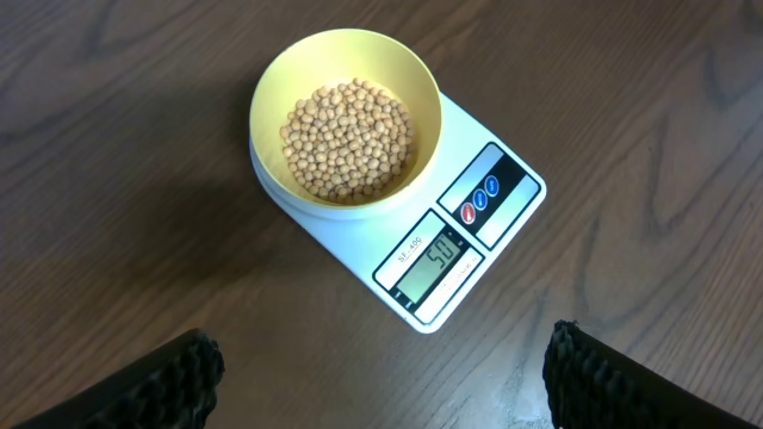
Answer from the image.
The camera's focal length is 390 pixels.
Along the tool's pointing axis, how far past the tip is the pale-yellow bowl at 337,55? Around 221 mm to go.
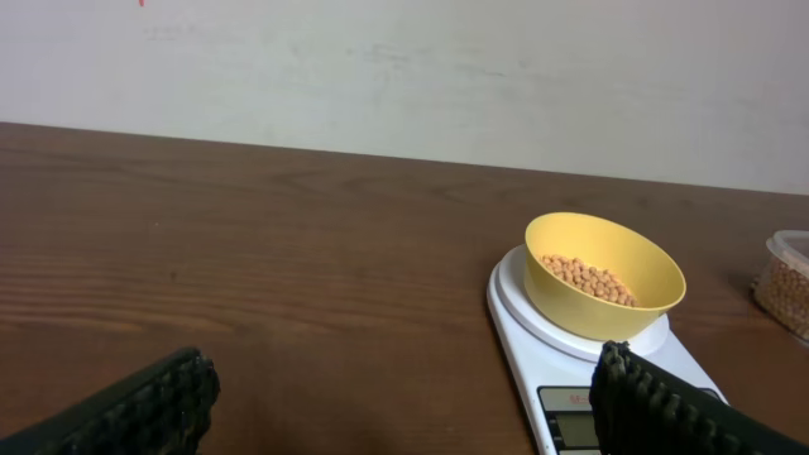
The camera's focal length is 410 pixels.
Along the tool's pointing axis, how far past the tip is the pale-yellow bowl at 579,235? Around 255 mm to go.
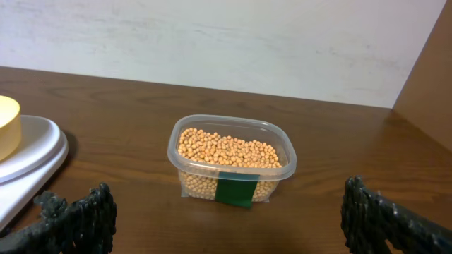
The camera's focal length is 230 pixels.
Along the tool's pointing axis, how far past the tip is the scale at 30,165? Around 151 mm to go.
